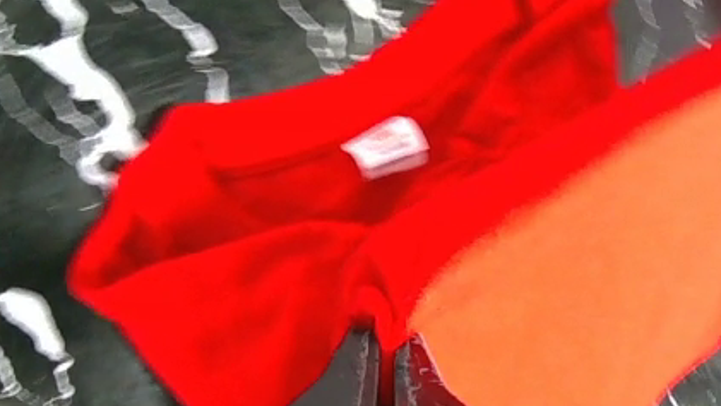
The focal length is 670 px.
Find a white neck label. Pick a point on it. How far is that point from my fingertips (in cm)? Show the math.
Where the fingertips would meet: at (389, 346), depth ~ 14.9 cm
White neck label: at (393, 146), depth ~ 24.7 cm
Ahead = object depth - fingertip depth = 24.7 - 14.9 = 9.8 cm
Right of the fingertips ~ 0.0 cm
Down from the fingertips ~ -6.1 cm
Distance = sqrt(ahead**2 + right**2 + down**2) = sqrt(9.8**2 + 0.0**2 + (-6.1)**2) = 11.5 cm
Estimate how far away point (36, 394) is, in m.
0.212
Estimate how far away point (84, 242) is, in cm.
21.3
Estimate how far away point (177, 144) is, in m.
0.221
